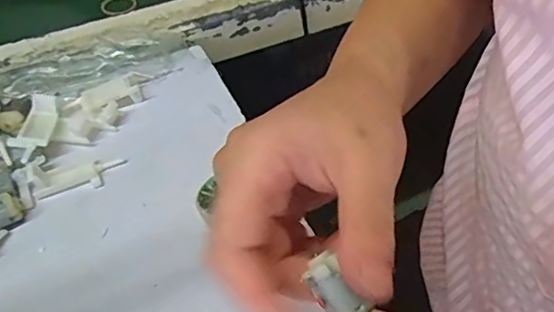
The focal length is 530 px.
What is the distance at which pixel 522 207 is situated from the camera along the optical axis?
0.753 ft

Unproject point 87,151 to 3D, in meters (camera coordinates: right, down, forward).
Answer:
(-0.135, -0.002, 0.408)

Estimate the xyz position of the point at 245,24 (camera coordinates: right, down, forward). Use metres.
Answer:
(-0.027, -0.120, 0.499)

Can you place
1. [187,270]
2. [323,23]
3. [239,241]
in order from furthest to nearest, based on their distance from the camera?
[323,23]
[187,270]
[239,241]

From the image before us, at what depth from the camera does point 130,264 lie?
0.341 m

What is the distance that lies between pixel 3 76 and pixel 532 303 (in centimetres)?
41.4

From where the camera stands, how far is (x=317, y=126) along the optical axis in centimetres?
20.9

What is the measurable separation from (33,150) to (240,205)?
0.814 ft

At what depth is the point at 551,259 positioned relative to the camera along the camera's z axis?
22.0 centimetres

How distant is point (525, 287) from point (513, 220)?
0.141 ft

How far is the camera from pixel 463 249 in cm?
32.7

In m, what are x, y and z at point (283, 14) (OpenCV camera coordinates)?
(0.008, -0.132, 0.507)

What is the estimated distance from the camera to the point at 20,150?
393 millimetres

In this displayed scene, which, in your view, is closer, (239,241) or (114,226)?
(239,241)

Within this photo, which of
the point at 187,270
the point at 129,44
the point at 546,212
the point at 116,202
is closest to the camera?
the point at 546,212

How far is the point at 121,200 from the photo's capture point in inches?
14.82

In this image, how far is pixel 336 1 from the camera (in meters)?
0.522

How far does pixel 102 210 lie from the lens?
0.372 metres

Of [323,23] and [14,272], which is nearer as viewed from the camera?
[14,272]

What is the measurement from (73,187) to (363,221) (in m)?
0.258

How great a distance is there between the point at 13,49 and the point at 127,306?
0.260 m

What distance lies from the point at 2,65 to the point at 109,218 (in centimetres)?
17.9

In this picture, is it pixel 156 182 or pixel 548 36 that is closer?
pixel 548 36
